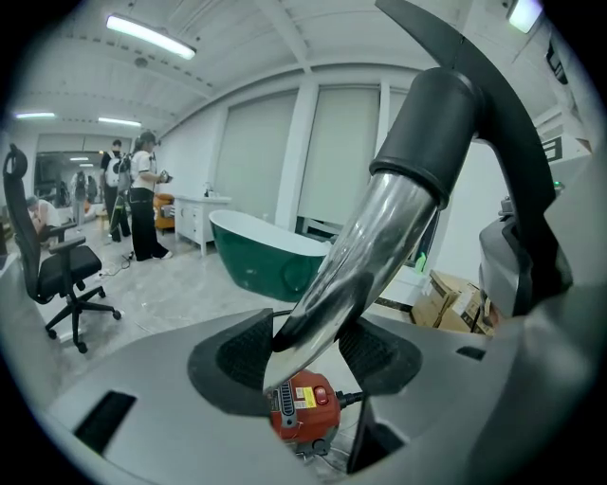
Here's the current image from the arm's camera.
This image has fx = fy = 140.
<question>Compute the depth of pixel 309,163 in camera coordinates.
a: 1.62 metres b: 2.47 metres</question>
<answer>a</answer>
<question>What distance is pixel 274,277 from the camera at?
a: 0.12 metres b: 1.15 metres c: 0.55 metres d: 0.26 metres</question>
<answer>b</answer>
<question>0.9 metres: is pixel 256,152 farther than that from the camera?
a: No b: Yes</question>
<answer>b</answer>
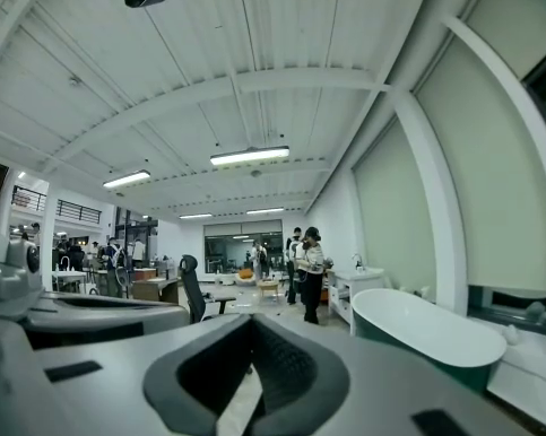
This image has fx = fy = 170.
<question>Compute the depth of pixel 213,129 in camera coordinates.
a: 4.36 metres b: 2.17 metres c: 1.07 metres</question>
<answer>b</answer>
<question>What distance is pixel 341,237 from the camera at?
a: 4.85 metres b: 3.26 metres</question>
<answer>b</answer>
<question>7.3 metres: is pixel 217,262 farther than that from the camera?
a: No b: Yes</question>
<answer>a</answer>
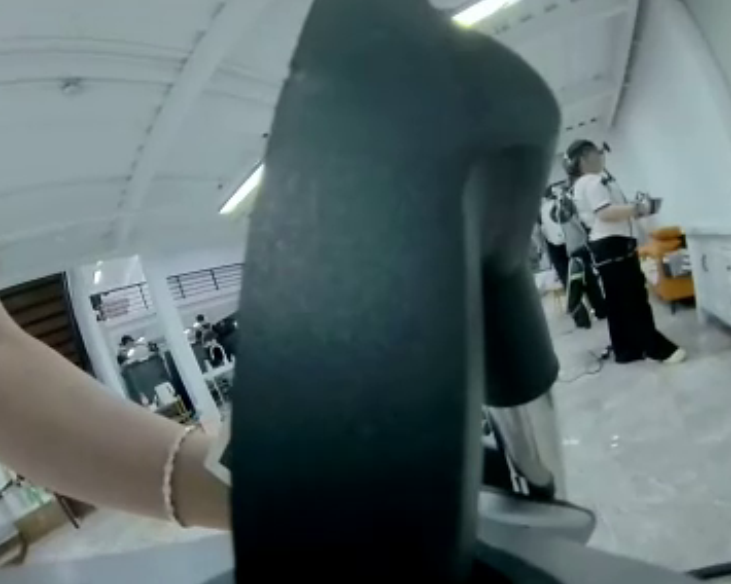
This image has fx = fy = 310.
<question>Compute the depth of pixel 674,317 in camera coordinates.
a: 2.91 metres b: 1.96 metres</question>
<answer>b</answer>
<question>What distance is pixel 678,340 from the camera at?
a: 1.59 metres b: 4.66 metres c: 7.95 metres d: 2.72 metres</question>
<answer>a</answer>
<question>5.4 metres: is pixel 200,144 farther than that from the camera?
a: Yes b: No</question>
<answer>b</answer>
